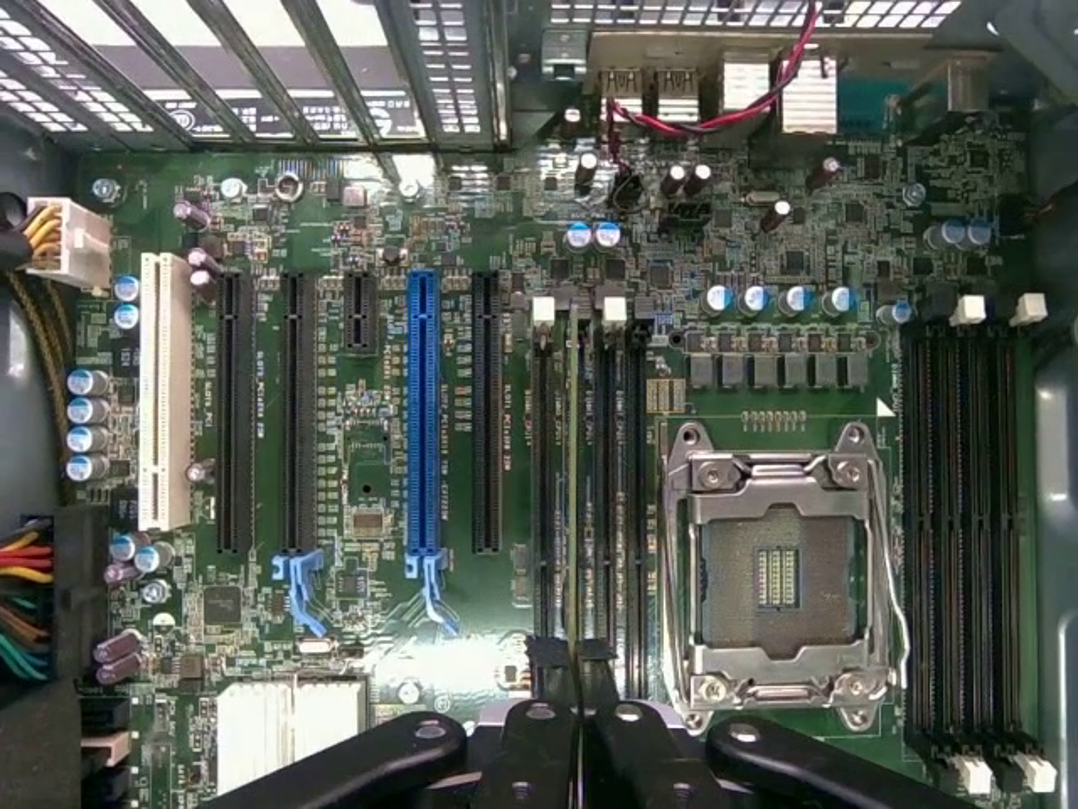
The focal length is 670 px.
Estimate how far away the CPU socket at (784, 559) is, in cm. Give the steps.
True size: about 8.3 cm
Opposite edges: (784, 452), (784, 707)
Apparent size = 707 - 452 = 255 px
Distance = focal length * true size / apparent size = 670 * 8.3 / 255 = 21.8 cm
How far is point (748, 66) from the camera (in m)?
0.195
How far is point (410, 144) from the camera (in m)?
0.218
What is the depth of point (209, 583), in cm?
21.6
